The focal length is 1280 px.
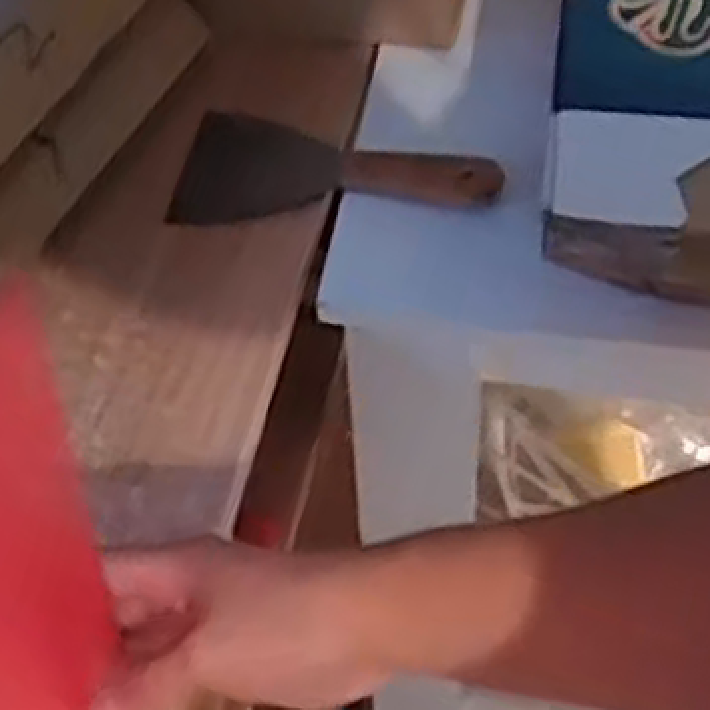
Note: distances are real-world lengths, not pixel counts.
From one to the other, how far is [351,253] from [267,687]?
303 mm

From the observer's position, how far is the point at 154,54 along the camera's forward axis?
2.621ft

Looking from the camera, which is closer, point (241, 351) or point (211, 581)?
point (211, 581)

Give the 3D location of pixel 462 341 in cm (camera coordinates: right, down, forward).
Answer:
(6.1, -0.9, 73.5)

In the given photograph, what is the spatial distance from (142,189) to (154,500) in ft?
0.683

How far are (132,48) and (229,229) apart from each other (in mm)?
141

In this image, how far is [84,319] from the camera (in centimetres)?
70.6

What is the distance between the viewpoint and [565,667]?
0.447m

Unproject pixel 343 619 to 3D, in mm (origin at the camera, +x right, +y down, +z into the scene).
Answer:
(-4, 91, 464)

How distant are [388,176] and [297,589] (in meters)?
0.352

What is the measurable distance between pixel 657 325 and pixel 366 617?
304mm

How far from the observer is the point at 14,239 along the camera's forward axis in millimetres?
705

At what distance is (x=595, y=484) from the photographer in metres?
1.205

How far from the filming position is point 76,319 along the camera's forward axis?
0.705 m

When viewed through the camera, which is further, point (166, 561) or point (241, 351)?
point (241, 351)

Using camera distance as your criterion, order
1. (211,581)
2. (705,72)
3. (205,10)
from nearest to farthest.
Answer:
(211,581) < (705,72) < (205,10)

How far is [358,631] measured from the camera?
0.465 metres

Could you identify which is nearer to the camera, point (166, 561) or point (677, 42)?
point (166, 561)

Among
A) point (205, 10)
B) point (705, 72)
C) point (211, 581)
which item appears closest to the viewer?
point (211, 581)

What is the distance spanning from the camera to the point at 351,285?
2.358ft

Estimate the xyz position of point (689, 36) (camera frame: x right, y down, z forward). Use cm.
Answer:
(18.4, -17.5, 69.0)

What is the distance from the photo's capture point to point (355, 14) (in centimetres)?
82.4

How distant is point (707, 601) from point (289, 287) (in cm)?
36.2
